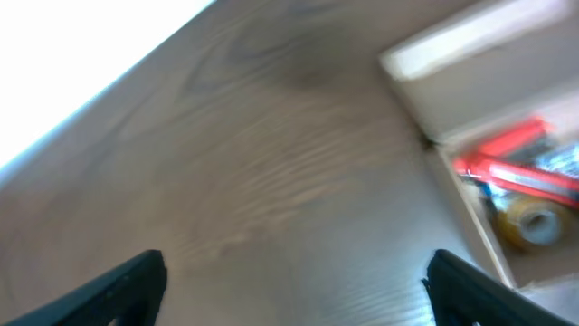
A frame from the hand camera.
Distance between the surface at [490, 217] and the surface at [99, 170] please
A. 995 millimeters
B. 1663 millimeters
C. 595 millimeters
C.
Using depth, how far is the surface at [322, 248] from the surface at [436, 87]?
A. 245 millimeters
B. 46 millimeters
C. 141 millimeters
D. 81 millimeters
A.
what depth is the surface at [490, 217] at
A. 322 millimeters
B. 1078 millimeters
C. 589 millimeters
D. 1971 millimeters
A.
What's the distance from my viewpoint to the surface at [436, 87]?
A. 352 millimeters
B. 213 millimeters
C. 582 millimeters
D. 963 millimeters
A.
